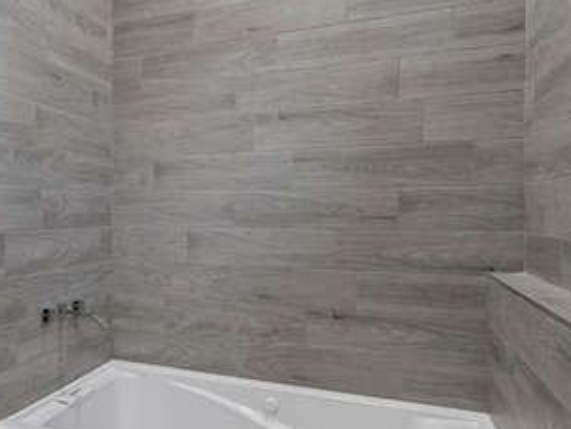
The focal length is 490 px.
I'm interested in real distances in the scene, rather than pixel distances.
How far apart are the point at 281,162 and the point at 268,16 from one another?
62 centimetres

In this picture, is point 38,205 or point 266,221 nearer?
point 38,205

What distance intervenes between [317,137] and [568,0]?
85cm

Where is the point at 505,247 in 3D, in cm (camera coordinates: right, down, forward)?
(75, 12, 203)

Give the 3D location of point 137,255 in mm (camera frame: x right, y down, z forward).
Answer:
(-706, 196, 2254)

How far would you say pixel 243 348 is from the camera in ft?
7.12

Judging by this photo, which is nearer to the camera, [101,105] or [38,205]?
[38,205]

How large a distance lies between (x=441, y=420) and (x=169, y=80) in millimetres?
1746

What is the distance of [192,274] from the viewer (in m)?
2.21

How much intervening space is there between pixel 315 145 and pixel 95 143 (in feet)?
3.17

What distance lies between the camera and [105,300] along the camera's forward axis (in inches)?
87.2

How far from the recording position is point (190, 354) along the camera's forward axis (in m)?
2.21

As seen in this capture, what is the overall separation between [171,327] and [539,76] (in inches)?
65.5

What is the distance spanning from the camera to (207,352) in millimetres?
2199

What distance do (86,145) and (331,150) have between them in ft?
3.41

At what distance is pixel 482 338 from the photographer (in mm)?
2040

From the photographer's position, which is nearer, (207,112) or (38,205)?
(38,205)

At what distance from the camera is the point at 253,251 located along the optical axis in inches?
85.1

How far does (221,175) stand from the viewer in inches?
85.7

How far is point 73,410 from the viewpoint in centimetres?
178

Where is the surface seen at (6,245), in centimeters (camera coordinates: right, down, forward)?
(-98, 11, 156)
